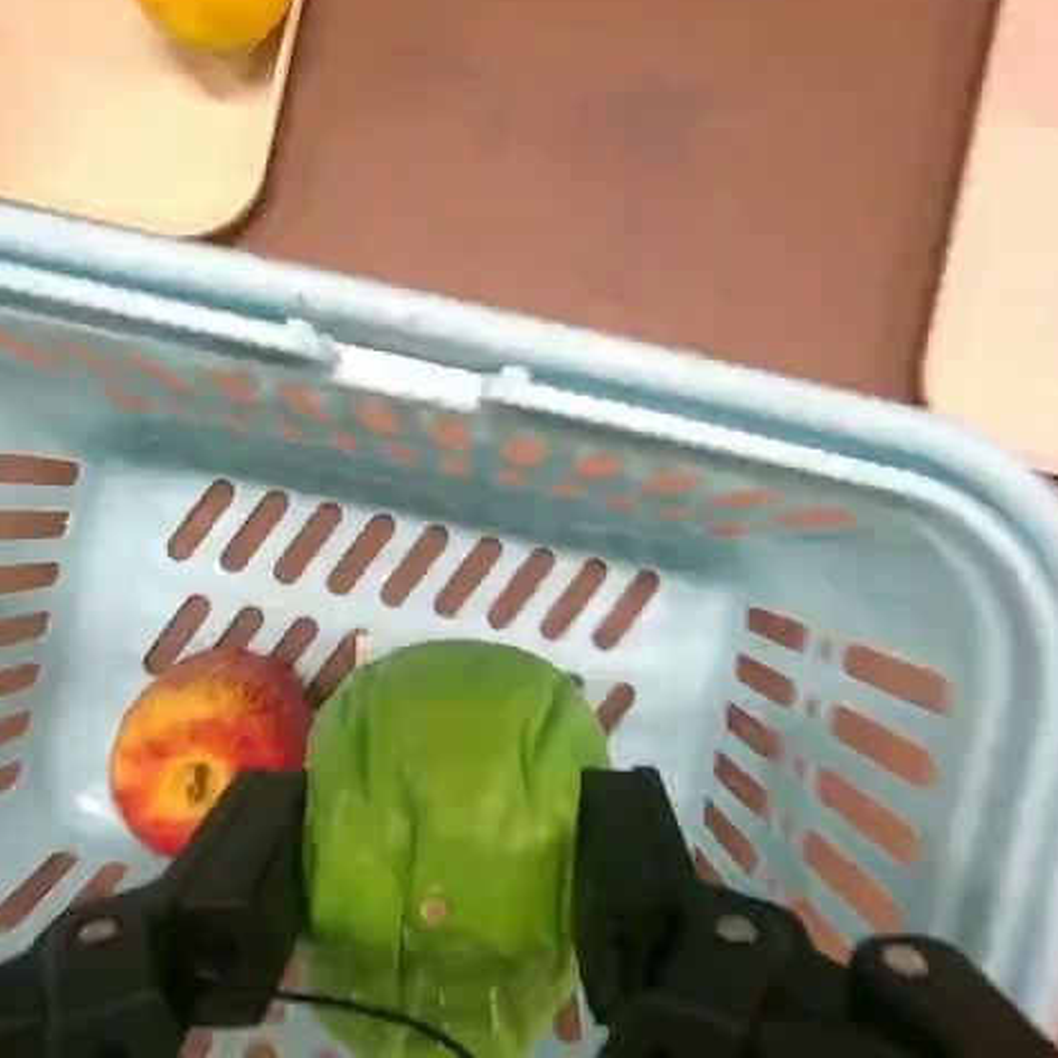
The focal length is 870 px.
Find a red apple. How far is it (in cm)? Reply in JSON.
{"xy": [227, 712], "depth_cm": 29.0}
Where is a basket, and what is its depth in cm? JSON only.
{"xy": [88, 455], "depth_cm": 32.5}
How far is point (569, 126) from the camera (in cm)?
34.6
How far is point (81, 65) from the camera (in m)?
0.339
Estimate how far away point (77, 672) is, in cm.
34.3
